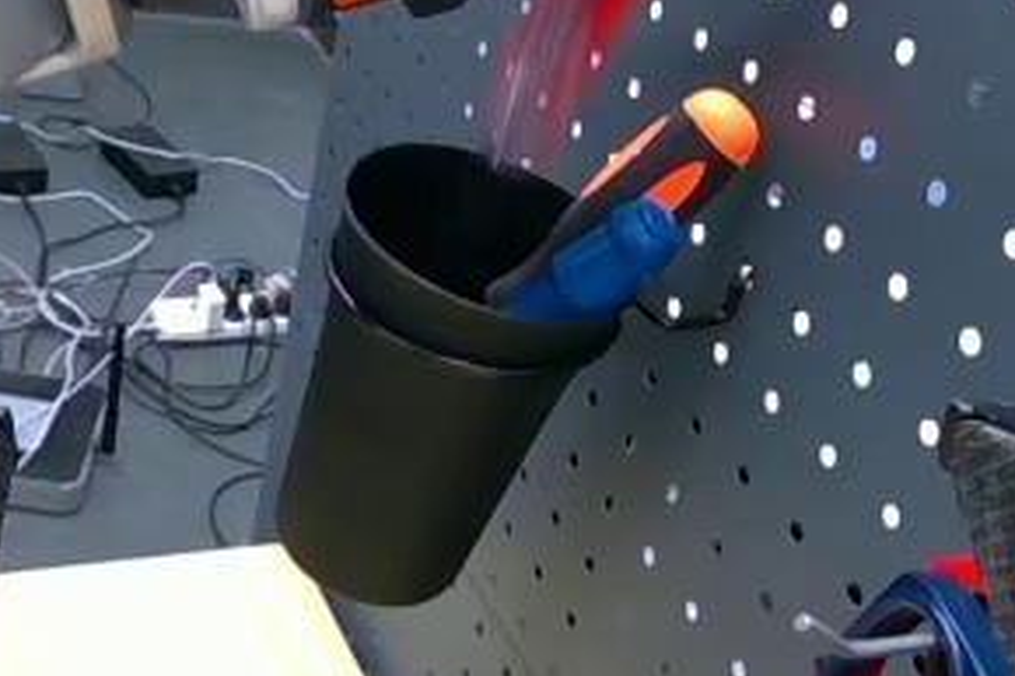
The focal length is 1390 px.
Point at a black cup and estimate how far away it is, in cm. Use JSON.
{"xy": [425, 380], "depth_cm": 32.9}
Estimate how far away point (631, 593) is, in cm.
40.2
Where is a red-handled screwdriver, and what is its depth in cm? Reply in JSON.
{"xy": [596, 1], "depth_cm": 33.1}
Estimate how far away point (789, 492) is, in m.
0.33
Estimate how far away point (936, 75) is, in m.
0.28
